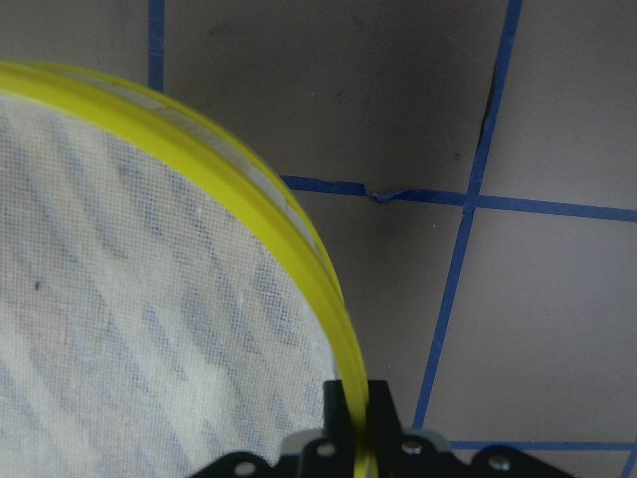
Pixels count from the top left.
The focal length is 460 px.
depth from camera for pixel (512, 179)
Approximately 14.0 inches.
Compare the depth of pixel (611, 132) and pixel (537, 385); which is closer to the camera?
Pixel (611, 132).
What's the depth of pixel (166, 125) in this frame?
Approximately 4.6 inches.
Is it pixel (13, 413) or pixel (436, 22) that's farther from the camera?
Pixel (436, 22).
